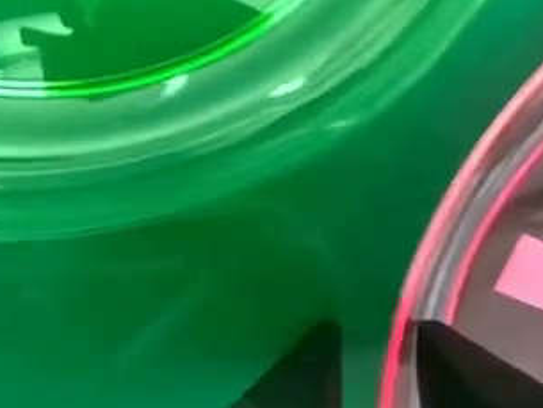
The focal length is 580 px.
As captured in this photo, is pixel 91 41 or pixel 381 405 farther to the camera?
pixel 381 405

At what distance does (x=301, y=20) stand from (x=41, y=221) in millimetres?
50

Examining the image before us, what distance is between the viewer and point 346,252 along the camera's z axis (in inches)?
3.93

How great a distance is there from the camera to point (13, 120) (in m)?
0.086

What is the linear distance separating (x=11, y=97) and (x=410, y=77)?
6.0 centimetres

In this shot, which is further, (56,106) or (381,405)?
(381,405)

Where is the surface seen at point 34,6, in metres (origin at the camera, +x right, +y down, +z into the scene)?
(-0.032, -0.027, 0.083)

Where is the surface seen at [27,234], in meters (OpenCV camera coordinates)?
(-0.037, 0.005, 0.091)

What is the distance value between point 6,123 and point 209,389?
0.179 ft

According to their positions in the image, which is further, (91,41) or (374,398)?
(374,398)

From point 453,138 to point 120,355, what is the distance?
2.68 inches

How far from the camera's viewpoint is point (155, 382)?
101 mm

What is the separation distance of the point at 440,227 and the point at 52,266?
6.5 centimetres

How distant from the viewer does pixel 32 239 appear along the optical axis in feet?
0.299

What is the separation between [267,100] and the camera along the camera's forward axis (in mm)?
91

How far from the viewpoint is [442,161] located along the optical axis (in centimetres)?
9.9

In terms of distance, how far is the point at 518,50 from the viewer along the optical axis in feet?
0.318

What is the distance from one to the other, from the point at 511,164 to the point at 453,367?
41mm

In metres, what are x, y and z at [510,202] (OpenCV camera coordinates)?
(0.044, 0.000, 0.103)

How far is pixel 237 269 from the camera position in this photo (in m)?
0.098

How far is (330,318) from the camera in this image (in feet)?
0.335
